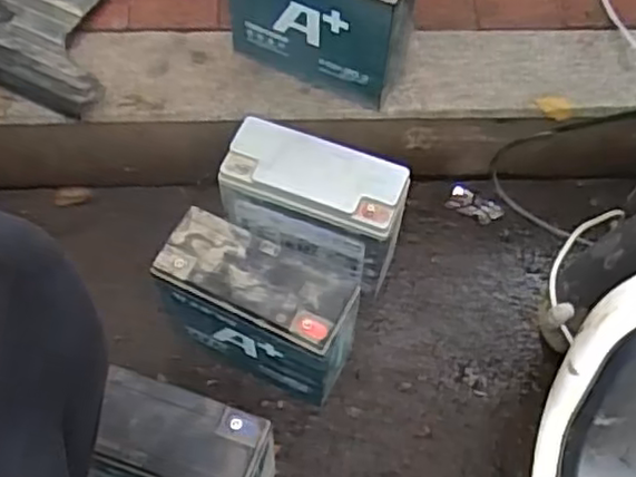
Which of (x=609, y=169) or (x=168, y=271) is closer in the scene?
(x=168, y=271)

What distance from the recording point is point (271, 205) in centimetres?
74.1

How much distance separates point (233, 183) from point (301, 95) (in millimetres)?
140

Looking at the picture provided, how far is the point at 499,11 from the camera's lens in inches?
34.22

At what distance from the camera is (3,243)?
315 mm

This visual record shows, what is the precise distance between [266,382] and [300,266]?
17.5 centimetres

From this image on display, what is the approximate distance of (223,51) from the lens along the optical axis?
0.830 metres

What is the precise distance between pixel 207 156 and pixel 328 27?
0.712 ft

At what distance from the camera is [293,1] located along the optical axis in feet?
2.370

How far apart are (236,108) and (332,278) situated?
0.239 meters

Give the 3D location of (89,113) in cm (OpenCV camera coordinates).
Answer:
(-23.3, -12.7, 77.6)

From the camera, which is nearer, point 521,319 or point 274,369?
point 274,369

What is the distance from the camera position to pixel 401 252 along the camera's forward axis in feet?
2.872

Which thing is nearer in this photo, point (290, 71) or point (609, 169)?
point (290, 71)

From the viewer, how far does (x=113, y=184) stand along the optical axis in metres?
0.885

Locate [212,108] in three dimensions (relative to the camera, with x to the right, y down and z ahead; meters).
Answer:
(-0.111, -0.136, 0.797)

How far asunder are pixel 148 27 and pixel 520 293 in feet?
1.696

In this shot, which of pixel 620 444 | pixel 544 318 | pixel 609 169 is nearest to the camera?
pixel 620 444

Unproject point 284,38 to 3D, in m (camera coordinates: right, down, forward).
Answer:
(-0.033, -0.203, 0.771)

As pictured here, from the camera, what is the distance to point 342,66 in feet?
2.510

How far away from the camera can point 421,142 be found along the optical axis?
2.776 feet

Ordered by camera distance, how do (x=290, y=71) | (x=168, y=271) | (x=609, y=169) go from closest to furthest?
(x=168, y=271), (x=290, y=71), (x=609, y=169)

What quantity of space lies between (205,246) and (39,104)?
252mm
